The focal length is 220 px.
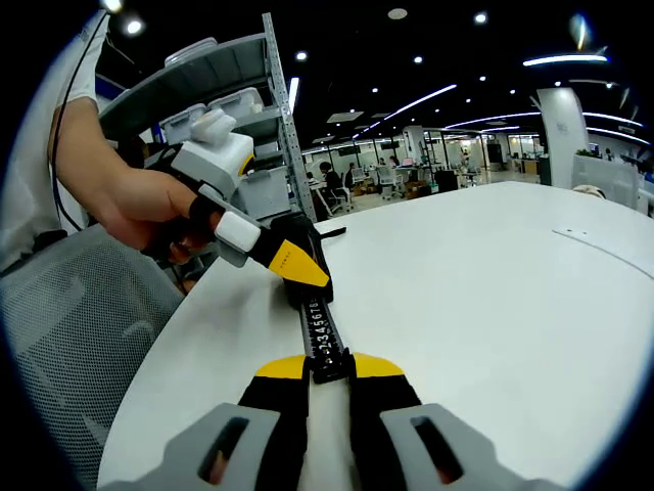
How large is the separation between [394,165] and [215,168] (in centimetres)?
586.0

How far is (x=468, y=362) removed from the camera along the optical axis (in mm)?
99

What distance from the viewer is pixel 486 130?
4601 millimetres

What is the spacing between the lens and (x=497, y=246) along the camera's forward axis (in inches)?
8.59

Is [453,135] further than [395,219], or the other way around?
[453,135]

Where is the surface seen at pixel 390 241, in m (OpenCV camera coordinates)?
(0.091, -0.016, 0.318)

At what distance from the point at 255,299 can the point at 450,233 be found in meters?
0.29

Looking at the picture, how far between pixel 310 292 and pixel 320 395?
10.1 centimetres

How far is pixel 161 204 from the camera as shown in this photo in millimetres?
142

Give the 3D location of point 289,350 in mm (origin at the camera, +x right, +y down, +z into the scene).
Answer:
(-31, 75, 152)

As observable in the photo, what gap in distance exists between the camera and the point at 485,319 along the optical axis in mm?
124

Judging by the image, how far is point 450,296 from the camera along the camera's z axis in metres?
0.17

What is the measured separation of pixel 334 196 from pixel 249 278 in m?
4.29

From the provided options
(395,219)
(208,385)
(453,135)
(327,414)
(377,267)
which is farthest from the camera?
(453,135)

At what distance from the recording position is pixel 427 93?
3690 mm

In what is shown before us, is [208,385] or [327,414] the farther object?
[208,385]

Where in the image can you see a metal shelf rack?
(276,69)

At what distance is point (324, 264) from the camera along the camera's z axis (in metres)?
0.21
